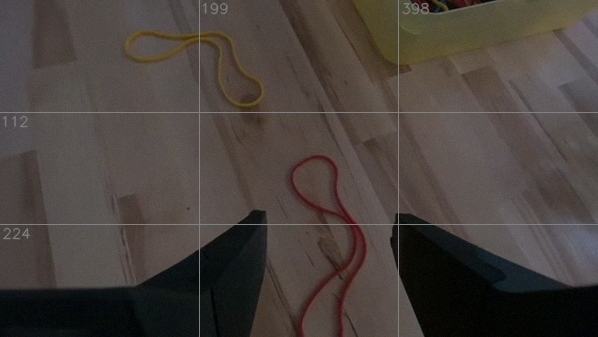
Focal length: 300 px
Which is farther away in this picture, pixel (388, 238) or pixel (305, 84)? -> pixel (305, 84)
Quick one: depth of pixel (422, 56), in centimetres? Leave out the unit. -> 27.0
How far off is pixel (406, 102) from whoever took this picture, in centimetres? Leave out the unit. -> 26.1
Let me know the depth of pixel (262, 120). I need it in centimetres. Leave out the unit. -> 24.0
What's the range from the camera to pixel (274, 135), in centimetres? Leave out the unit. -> 23.6
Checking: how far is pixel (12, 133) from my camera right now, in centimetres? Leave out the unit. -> 21.4
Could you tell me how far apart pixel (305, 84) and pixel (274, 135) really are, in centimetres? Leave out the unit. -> 5.5
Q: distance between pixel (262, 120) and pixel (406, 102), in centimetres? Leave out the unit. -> 12.5
